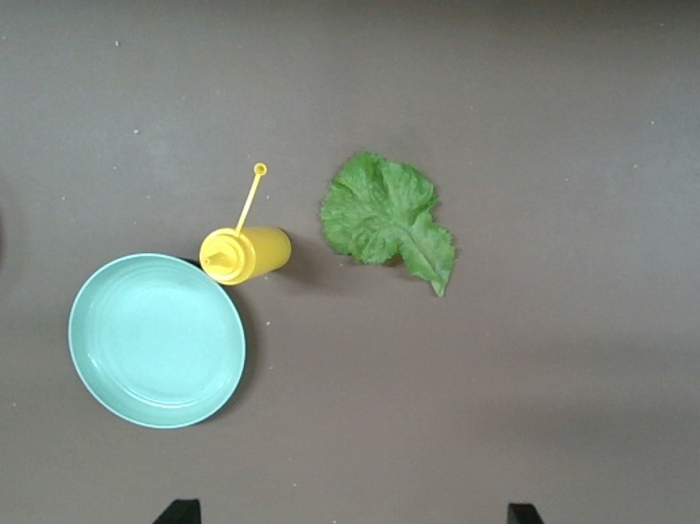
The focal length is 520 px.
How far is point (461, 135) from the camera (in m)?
0.545
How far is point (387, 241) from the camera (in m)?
0.554
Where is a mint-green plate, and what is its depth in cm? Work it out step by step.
Pixel: (157, 340)
Edge pixels: (91, 276), (222, 406)
Size in the image = √((222 − 91)² + (406 − 276)²) = 185 px
Real size ≈ 20.0 cm
Distance = focal length × real size / size in the image = 520 × 20.0 / 185 = 56.2 cm
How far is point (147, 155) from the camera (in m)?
0.560
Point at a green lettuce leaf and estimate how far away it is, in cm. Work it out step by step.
Pixel: (376, 209)
Edge pixels: (329, 190), (452, 242)
Size in the image = √((452 − 329)² + (242 − 190)²) = 134 px
Real size ≈ 14.2 cm
Distance = focal length × real size / size in the image = 520 × 14.2 / 134 = 55.1 cm
